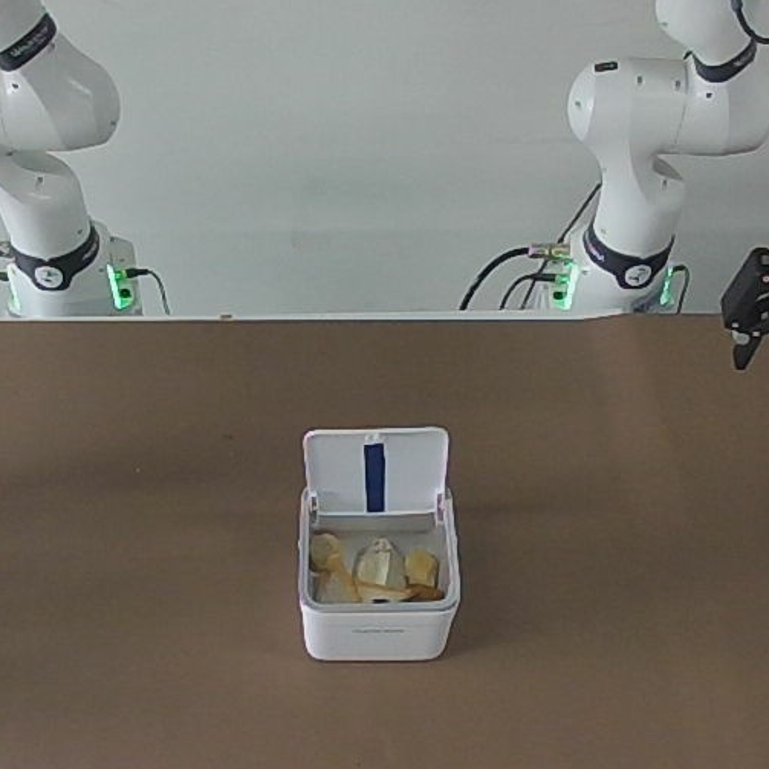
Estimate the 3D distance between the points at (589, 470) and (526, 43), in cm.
90.1
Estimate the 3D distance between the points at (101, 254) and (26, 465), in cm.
38.6
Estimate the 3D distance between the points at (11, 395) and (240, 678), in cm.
48.5
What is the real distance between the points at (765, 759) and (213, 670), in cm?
54.4
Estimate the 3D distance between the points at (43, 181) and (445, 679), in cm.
80.6
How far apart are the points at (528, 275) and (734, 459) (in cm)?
48.8
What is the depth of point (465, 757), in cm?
89.9
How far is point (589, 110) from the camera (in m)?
1.147
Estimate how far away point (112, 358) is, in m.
1.200
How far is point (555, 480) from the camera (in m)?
1.097
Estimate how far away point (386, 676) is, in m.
0.946
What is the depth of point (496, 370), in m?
1.200
